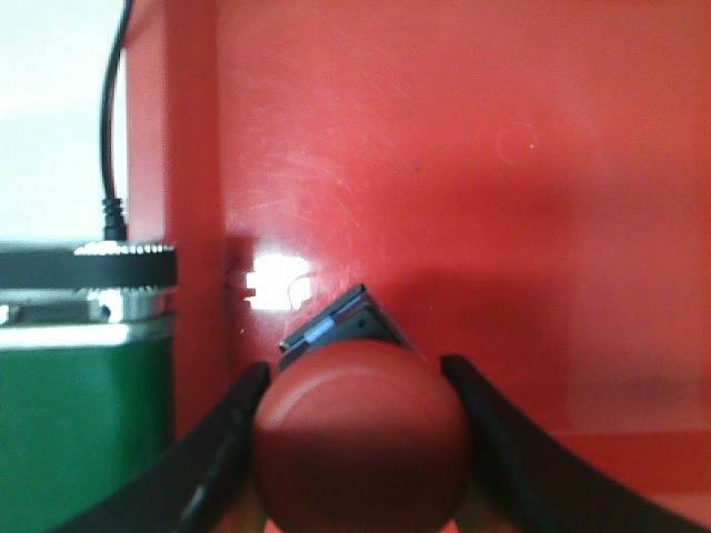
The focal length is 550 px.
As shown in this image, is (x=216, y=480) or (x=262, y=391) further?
(x=262, y=391)

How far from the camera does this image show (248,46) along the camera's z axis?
0.214m

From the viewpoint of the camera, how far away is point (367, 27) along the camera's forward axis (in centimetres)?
21.3

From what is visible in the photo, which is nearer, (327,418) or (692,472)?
(327,418)

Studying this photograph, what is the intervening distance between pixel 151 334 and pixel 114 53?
3.92 inches

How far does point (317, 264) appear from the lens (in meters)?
0.212

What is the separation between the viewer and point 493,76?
0.212 m

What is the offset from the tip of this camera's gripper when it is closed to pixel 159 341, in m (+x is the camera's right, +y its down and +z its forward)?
(-0.056, -0.008, 0.035)

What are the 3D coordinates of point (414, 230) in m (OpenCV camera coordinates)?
(0.025, -0.009, 0.212)

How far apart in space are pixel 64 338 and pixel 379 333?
0.082 metres

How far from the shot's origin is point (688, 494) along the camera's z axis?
177 millimetres

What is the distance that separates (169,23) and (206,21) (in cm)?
2.3

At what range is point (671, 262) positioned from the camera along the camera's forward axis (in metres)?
0.210

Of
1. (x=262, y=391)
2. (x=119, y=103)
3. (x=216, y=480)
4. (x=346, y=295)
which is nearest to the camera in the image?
(x=216, y=480)

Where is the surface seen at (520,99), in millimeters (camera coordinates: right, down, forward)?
(65, -60, 212)

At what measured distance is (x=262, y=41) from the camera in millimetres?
214

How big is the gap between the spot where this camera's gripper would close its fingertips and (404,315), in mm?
97

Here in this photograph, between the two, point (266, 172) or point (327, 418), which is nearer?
point (327, 418)

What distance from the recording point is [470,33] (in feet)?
0.697

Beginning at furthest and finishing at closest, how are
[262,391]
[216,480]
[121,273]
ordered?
[121,273] → [262,391] → [216,480]

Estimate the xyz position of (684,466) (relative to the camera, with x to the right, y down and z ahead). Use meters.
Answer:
(0.113, 0.072, 0.187)

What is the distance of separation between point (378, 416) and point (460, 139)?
0.150 m

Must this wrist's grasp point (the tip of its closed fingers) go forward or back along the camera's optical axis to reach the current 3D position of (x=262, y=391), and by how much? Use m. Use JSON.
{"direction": "back", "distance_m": 0.018}

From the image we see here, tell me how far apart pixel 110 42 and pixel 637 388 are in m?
0.242

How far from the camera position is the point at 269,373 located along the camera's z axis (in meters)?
0.108

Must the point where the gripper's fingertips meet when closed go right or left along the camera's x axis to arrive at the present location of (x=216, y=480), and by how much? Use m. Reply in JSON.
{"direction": "left", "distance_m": 0.021}
